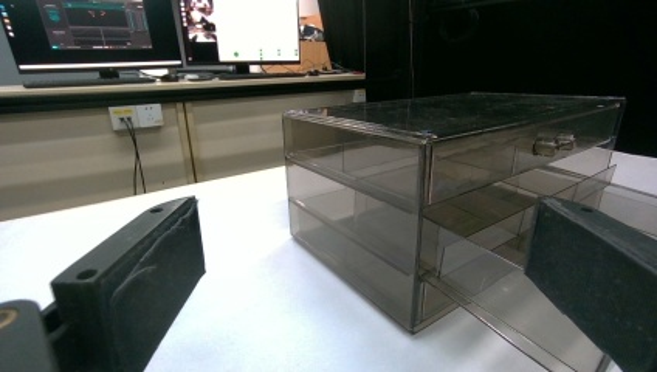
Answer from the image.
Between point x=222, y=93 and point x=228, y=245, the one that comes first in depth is point x=228, y=245.
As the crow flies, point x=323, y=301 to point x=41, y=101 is 989 mm.
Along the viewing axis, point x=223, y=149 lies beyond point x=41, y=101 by 305 mm.
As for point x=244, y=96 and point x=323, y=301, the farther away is point x=244, y=96.
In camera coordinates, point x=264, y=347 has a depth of 189 mm.
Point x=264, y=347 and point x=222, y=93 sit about 1030 mm from each other.
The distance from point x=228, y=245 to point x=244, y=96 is 936 mm.
